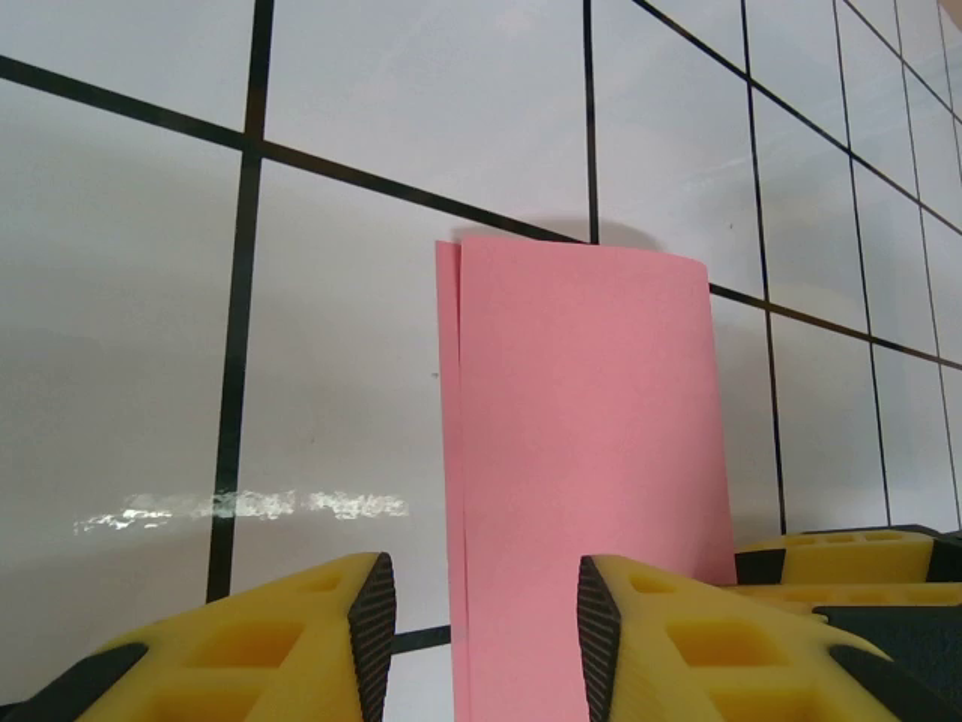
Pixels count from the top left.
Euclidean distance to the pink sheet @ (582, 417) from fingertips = 7.9 centimetres
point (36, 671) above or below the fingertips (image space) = below
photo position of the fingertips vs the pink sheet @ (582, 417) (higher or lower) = lower
